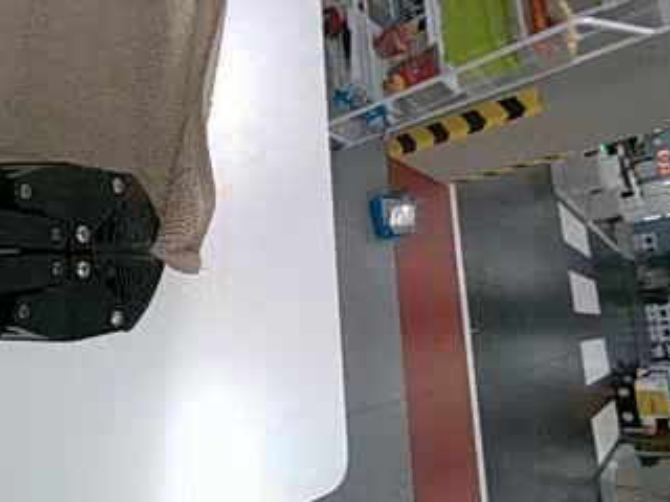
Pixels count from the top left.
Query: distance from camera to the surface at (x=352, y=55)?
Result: ~7.0 feet.
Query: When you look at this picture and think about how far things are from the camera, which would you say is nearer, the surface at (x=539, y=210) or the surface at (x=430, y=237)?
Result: The surface at (x=430, y=237).
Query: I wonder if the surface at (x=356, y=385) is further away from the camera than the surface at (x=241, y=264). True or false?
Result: True.
